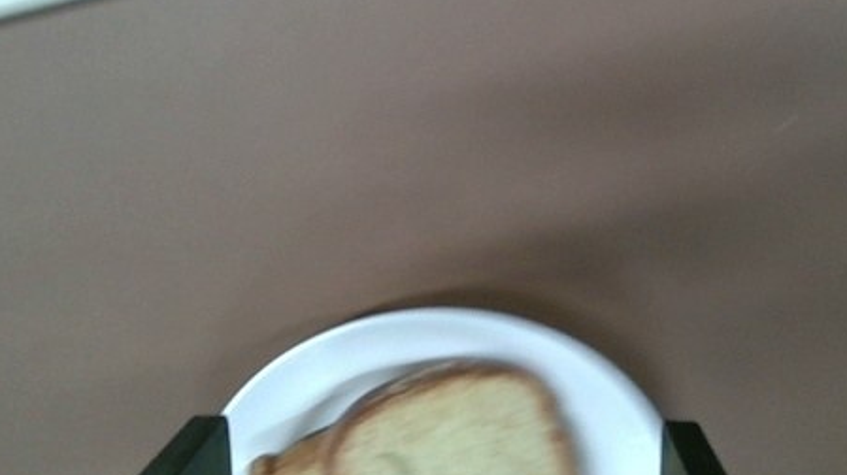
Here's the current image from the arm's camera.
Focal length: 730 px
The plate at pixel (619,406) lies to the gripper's right.
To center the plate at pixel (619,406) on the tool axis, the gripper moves 6.5 cm right and 6.2 cm down.
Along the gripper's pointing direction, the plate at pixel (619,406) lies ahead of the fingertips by 15.2 cm.
